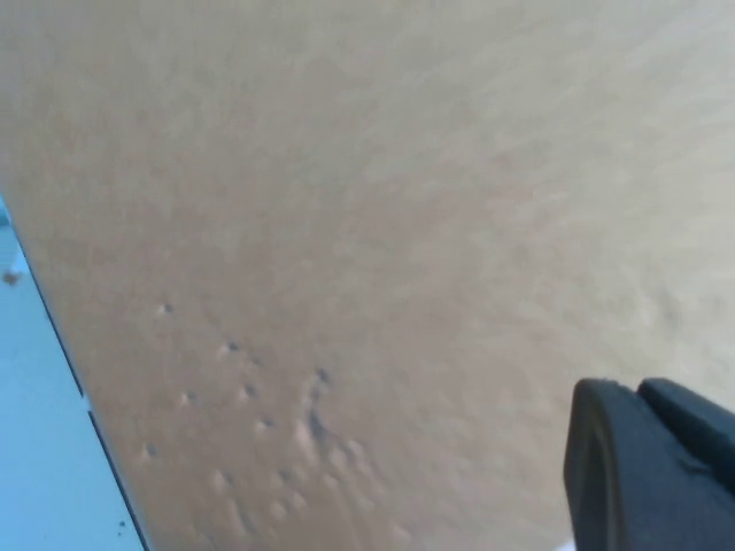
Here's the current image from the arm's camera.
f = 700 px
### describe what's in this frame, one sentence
A blurry close-up of a tan-brown surface with small bumps or dents toward the lower left, a light blue area along the left edge, and a dark gripper finger in the lower right corner.

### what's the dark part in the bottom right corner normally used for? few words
gripping and holding objects

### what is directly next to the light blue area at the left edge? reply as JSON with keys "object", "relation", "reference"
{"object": "tan-brown surface", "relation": "next to", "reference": "light blue area"}

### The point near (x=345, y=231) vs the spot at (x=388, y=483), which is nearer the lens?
The spot at (x=388, y=483)

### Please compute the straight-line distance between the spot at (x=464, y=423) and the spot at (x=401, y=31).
12.6 centimeters

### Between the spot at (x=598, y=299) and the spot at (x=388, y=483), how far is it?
7.6 centimeters

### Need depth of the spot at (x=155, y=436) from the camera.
15.3 centimeters

